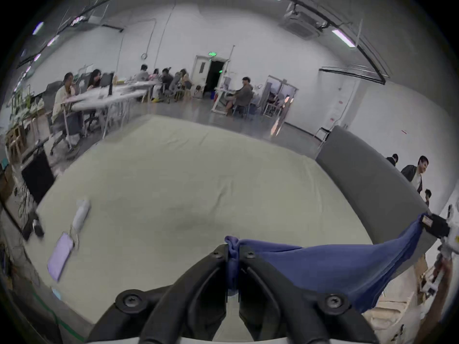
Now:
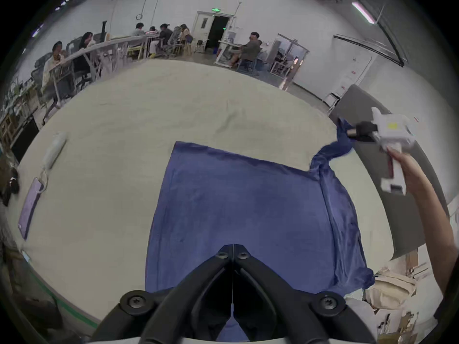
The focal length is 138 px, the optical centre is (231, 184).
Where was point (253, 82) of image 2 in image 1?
[243, 143]
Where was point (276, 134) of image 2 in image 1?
[258, 204]
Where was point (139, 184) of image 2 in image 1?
[160, 255]
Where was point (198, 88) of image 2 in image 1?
[195, 161]
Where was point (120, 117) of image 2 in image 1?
[136, 193]
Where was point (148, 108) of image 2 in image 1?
[157, 187]
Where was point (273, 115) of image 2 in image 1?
[258, 183]
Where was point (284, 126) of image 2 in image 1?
[266, 192]
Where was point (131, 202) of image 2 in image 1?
[156, 266]
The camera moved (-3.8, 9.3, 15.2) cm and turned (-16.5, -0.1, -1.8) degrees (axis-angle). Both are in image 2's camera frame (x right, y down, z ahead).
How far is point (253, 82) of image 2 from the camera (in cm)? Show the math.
Match in image 1: (243, 143)
Lens distortion: too large to triangulate
Estimated depth ≈ 80.7 cm
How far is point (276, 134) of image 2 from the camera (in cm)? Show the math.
Match in image 1: (258, 204)
Lens distortion: too large to triangulate
Estimated depth ≈ 45.3 cm
